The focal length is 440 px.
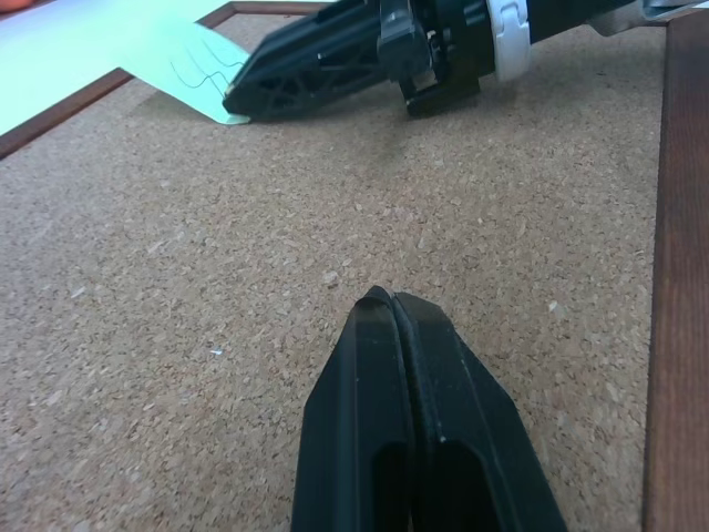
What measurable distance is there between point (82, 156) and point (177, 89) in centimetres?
5.1

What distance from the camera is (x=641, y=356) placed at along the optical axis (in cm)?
9.5

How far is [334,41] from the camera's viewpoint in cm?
16.0

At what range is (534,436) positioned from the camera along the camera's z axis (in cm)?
8.6

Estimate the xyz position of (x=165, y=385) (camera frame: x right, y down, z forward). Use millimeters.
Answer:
(-45, 28, 105)

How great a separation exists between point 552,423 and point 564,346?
19 mm

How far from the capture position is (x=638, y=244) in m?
0.12

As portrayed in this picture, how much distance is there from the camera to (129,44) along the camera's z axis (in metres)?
0.19

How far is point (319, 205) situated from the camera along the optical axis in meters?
0.14

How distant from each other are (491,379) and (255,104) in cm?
15.4

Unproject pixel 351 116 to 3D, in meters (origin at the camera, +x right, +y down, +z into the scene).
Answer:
(-0.001, -0.064, 0.181)

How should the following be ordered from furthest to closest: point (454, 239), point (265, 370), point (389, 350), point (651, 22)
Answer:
point (651, 22), point (454, 239), point (265, 370), point (389, 350)

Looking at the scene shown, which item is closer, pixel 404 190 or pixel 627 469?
pixel 627 469

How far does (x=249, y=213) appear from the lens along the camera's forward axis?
0.15 metres

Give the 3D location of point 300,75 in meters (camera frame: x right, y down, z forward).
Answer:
(-0.020, -0.076, 0.168)

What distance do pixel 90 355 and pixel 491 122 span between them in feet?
0.50

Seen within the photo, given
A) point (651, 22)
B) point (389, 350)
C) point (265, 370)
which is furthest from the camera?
point (651, 22)

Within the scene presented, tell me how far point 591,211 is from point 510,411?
84 mm

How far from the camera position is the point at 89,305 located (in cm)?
12.6

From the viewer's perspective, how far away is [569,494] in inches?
3.09

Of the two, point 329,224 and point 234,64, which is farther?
point 234,64

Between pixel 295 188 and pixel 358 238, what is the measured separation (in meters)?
0.04

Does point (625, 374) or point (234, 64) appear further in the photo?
point (234, 64)
